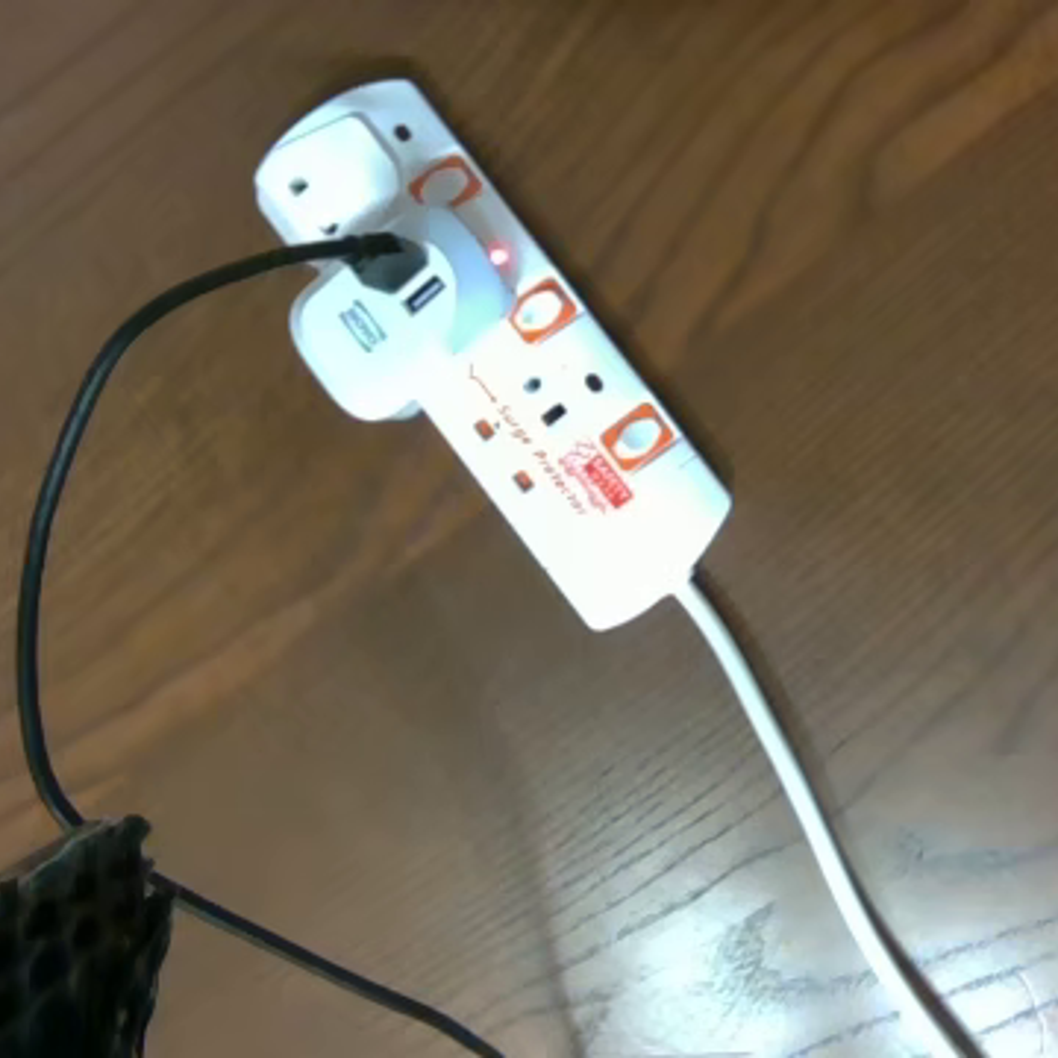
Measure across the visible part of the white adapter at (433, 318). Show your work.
Real size ≈ 20.3 cm
Opposite edges: (289, 133), (653, 599)
Size in the image = √((653 − 289)² + (599 − 133)²) = 591 px
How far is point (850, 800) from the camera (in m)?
0.345
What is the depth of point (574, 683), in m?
0.358
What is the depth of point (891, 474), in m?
0.335
